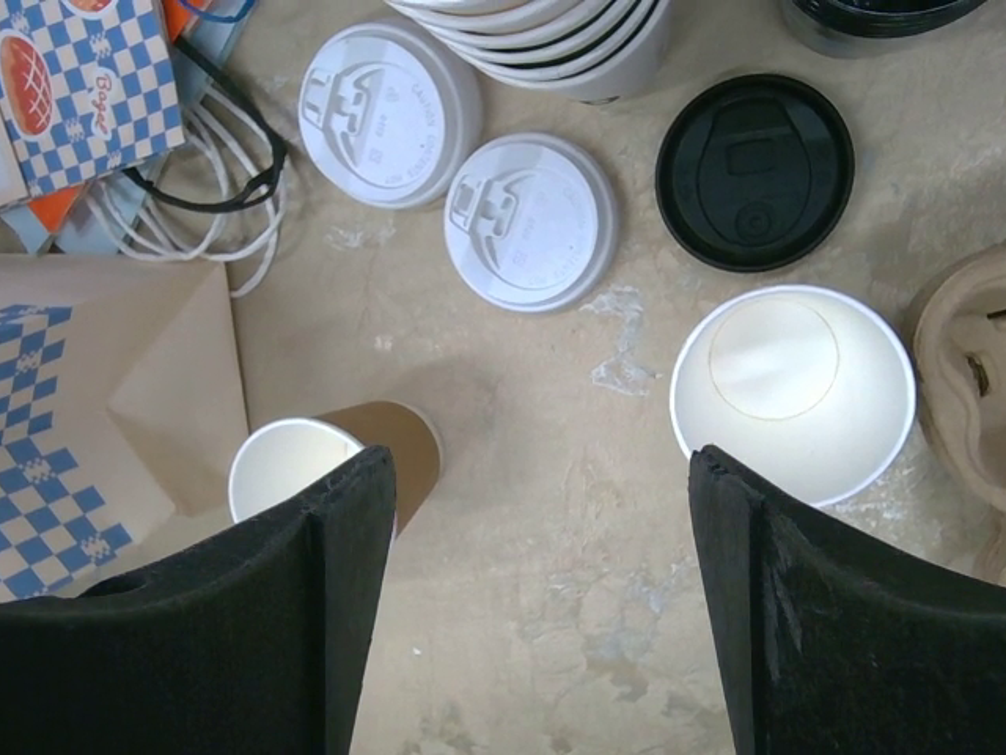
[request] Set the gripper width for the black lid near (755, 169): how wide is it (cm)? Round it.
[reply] 9
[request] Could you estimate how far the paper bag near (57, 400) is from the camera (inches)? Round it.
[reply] 13
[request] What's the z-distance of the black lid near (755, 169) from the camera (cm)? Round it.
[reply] 30
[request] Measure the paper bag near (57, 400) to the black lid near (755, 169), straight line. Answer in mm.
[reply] 355
